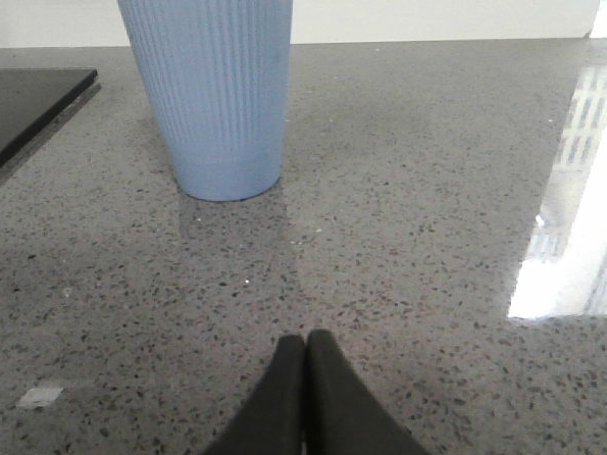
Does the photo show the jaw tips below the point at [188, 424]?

No.

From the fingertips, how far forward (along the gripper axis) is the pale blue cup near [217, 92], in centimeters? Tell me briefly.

Estimated 11.9 centimetres.

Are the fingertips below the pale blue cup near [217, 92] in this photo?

Yes.

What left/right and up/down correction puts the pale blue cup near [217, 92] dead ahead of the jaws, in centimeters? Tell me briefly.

Just 3.7 centimetres left and 5.3 centimetres up.

